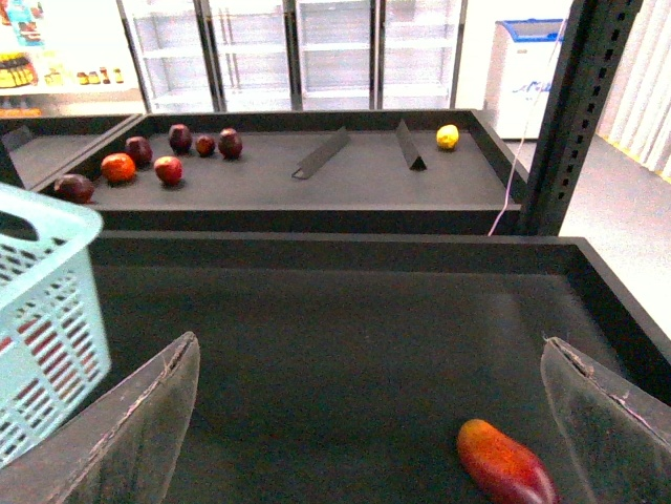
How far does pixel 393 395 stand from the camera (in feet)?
1.87

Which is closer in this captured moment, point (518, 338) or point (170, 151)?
point (518, 338)

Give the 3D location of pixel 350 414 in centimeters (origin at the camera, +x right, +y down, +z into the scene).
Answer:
(2.0, 20.6, 54.7)

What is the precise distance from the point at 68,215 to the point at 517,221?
769 millimetres

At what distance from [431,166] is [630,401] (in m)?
1.20

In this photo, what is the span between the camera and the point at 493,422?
0.53 meters

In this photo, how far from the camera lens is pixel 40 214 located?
39.8cm

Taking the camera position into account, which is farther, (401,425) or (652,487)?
(401,425)

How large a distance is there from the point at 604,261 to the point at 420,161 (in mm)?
617

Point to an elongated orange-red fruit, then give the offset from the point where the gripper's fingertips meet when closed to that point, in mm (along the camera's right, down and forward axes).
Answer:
(505, 462), offset (171, 194, 336)

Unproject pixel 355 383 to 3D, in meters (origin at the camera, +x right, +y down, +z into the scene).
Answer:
(0.028, 0.179, 0.590)

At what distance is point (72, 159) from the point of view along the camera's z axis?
1.17 metres

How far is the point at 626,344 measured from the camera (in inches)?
23.54

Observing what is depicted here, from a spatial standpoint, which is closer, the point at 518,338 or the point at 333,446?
the point at 333,446

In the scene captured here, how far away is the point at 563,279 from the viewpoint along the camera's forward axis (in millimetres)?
771

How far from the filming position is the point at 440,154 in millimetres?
1300

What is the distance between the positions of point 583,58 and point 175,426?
751 mm

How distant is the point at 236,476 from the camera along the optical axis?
481 mm
